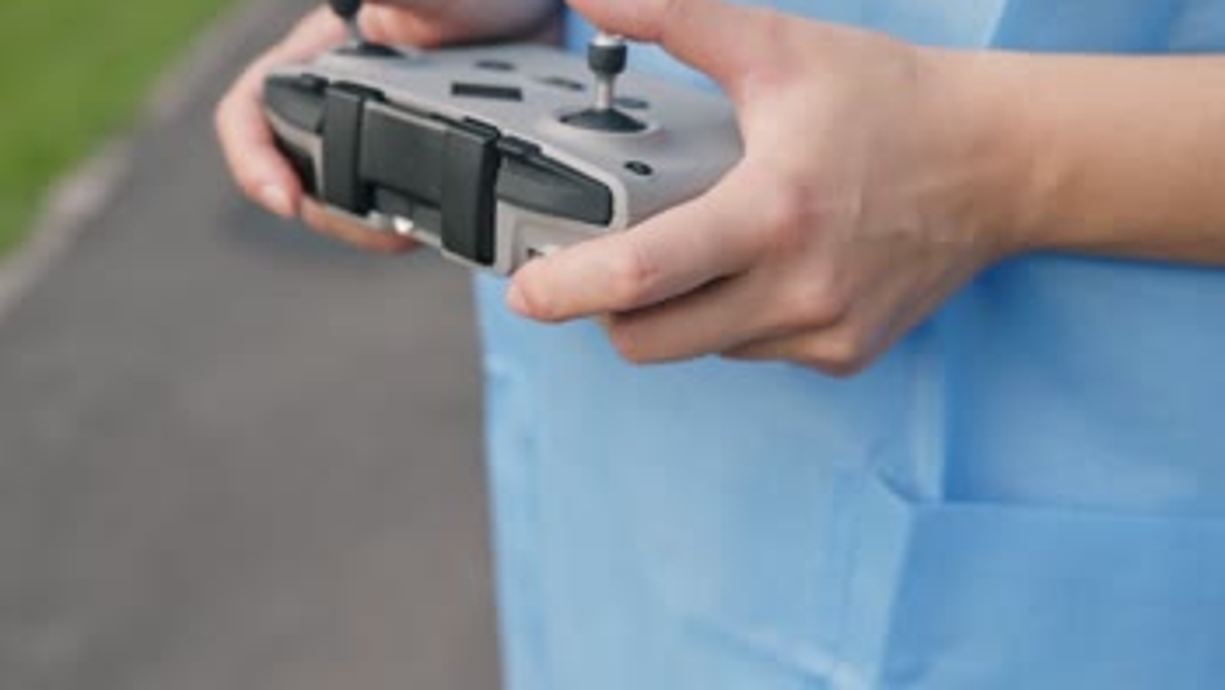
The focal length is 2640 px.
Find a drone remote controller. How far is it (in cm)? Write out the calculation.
Position in the image: (495, 141)
Edge pixels: (271, 124), (736, 159)
Apparent size = sqrt((736 - 271)^2 + (159 - 124)^2) = 466 px
Physical size ≈ 13.0 cm
Depth = focal length * physical size / apparent size = 2640 * 13.0 / 466 = 73.6 cm
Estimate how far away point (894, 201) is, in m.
0.69
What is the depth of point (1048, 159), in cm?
69.4
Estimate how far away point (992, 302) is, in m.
0.74
